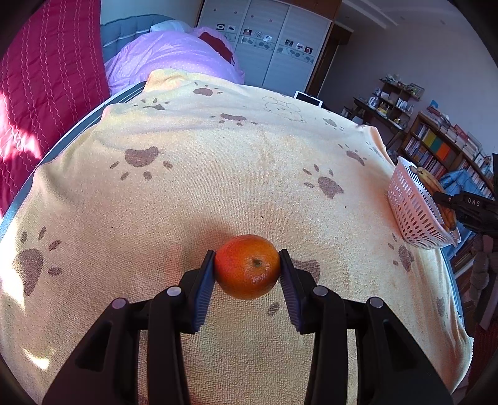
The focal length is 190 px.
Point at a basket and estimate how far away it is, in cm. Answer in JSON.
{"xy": [410, 193], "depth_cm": 19.9}
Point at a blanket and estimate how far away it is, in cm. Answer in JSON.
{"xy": [203, 160], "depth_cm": 20.7}
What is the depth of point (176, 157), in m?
0.199
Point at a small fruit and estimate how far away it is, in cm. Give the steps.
Position in the image: (248, 262)
Opposite edges: (214, 266), (279, 266)
Apparent size = 279 − 214 = 65 px
Actual size ≈ 3.6 cm
Depth = focal length × actual size / apparent size = 190 × 3.6 / 65 = 10.5 cm
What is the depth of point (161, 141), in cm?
20.8
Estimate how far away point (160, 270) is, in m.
0.119
